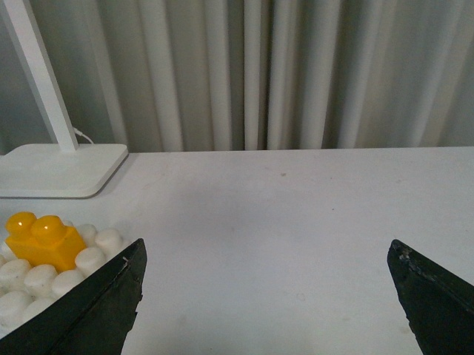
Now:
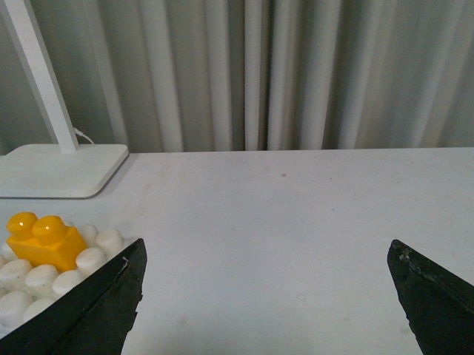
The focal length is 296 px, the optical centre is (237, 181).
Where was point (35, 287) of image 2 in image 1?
[34, 287]
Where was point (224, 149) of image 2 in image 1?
[224, 149]
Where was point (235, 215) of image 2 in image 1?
[234, 215]
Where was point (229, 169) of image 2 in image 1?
[229, 169]
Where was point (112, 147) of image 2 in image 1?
[112, 147]
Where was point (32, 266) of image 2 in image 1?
[31, 266]
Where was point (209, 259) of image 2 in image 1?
[208, 259]
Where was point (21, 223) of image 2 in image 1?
[20, 223]
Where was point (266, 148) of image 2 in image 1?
[266, 147]
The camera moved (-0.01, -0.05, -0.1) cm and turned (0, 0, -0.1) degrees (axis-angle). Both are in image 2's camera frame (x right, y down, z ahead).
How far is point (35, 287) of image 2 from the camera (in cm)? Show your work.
Match in image 1: (34, 287)
Lens distortion: small
With the camera's turn undone = (34, 287) rotated by (0, 0, 0.1) degrees = (34, 287)
Disparity in x = 34 - 35 = -1 px, too small to triangulate
Depth ≈ 27.0 cm
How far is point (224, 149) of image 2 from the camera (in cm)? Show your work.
Match in image 1: (224, 149)
Lens distortion: small
With the camera's turn undone = (224, 149) rotated by (0, 0, 0.1) degrees = (224, 149)
Disparity in x = 224 - 224 = 0 px, too small to triangulate
Depth ≈ 62.7 cm
